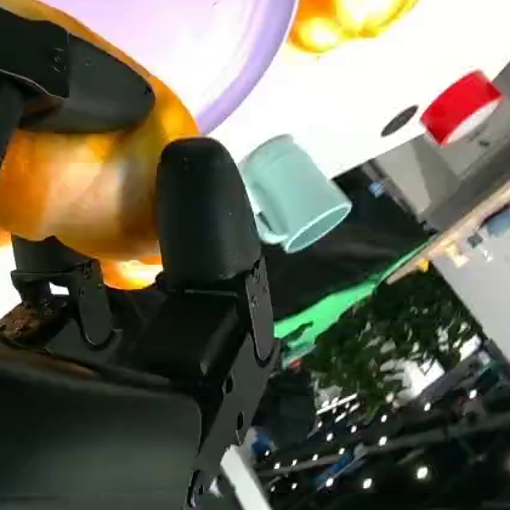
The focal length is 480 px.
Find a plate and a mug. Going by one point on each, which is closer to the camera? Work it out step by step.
Plate: at (186, 37), depth ≈ 28.5 cm
Mug: at (295, 194), depth ≈ 44.8 cm
Depths: 28.5 < 44.8
Answer: plate
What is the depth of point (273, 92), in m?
0.392
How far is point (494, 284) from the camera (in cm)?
217.6
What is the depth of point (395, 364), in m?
4.273
